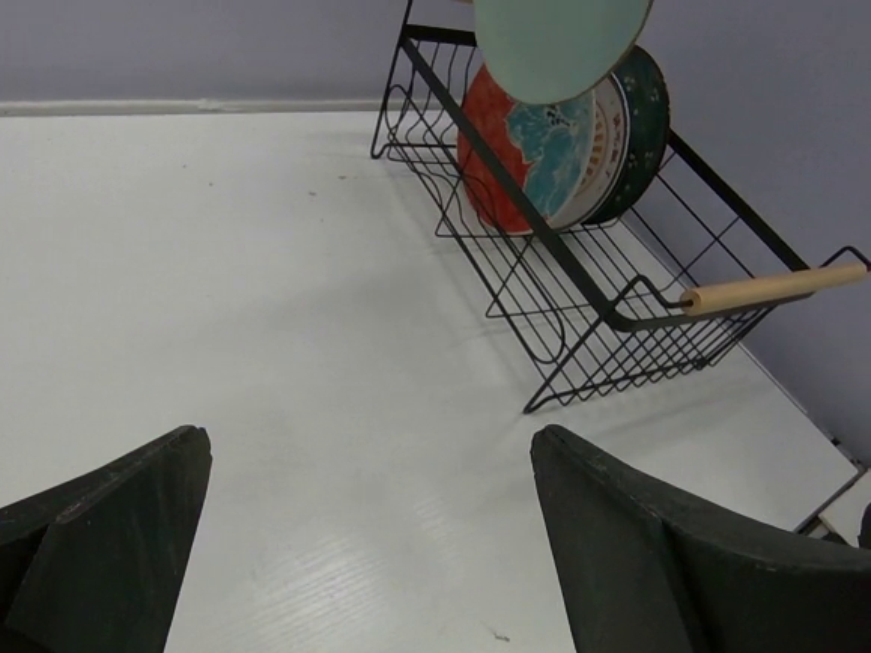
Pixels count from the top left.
the dish rack at pixel column 591, row 285 axial distance ahead of gripper ... 24.9 cm
the dish rack at pixel column 591, row 285 side-to-side offset relative to the gripper ... right by 15.7 cm
